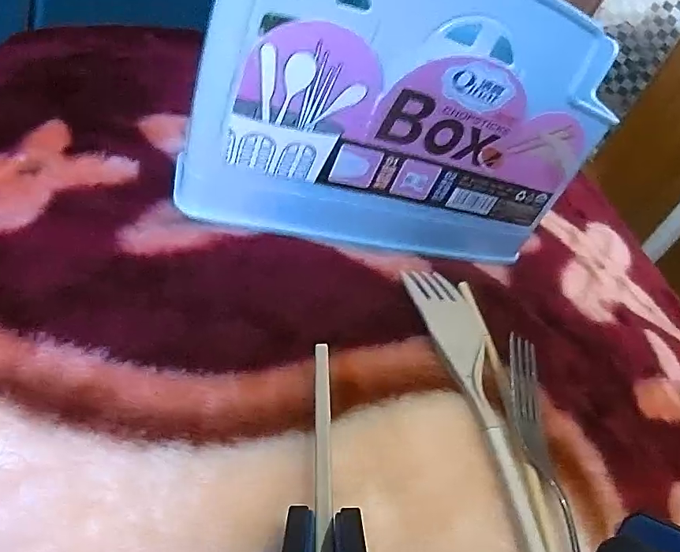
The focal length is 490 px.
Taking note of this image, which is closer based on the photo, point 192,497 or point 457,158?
point 192,497

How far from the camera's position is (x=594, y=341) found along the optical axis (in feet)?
0.77

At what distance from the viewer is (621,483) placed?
16.8 cm

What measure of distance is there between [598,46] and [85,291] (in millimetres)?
219

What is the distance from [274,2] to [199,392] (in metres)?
0.13

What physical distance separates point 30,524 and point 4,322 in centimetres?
6.7

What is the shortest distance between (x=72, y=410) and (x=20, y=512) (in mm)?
33

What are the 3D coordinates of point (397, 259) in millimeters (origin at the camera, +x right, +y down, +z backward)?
(26, -8, -224)

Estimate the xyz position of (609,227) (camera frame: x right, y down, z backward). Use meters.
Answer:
(0.232, -0.054, -0.381)

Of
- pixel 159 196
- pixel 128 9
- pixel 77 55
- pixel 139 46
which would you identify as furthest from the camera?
pixel 128 9

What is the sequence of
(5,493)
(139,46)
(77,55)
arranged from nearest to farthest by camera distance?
(5,493) < (77,55) < (139,46)

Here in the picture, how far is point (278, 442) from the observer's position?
133 mm

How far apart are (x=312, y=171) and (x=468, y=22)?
87mm

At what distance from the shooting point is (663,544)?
4.16 inches

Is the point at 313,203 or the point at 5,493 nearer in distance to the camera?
the point at 5,493

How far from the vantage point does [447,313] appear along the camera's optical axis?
189mm

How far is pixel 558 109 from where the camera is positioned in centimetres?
19.4

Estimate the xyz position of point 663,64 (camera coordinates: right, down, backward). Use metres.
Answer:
(0.965, -0.724, -1.164)

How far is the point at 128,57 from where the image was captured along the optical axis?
0.32 meters

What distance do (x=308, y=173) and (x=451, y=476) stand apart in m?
0.13

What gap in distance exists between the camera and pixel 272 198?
20.7 cm

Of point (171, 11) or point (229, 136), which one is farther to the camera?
point (171, 11)

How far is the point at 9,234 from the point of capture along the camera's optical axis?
0.16m
